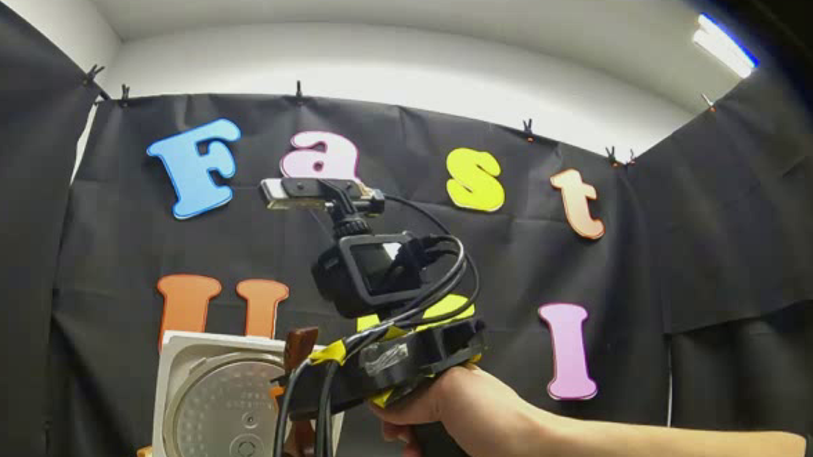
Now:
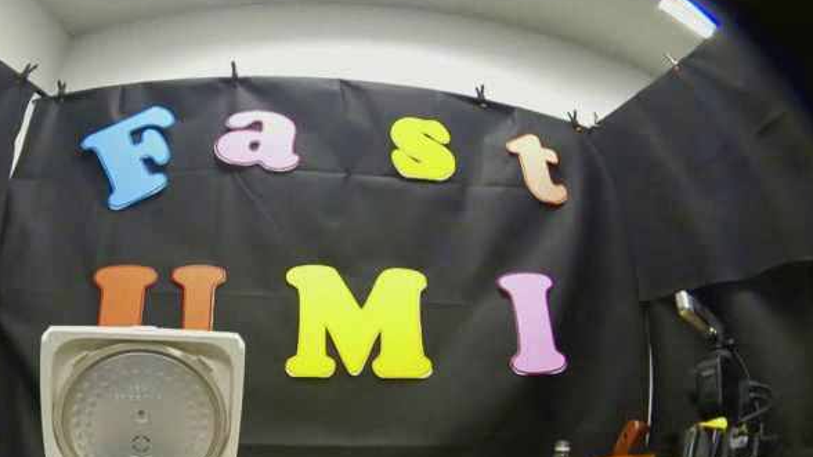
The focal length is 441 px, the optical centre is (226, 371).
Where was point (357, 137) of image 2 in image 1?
[415, 164]
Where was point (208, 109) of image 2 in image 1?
[272, 126]
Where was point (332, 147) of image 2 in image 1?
[391, 172]
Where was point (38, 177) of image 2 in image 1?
[100, 180]
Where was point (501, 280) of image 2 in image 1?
[541, 310]
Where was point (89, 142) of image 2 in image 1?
[155, 150]
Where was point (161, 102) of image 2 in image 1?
[226, 115]
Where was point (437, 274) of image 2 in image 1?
[484, 301]
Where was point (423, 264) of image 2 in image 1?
[472, 291]
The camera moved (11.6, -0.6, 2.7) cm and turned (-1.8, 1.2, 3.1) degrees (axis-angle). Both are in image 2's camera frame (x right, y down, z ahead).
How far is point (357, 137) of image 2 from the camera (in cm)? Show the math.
Match in image 1: (415, 164)
Lens distortion: too large to triangulate
Depth ≈ 95.4 cm
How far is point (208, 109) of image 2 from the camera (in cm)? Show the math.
Match in image 1: (272, 126)
Lens distortion: too large to triangulate
Depth ≈ 99.7 cm
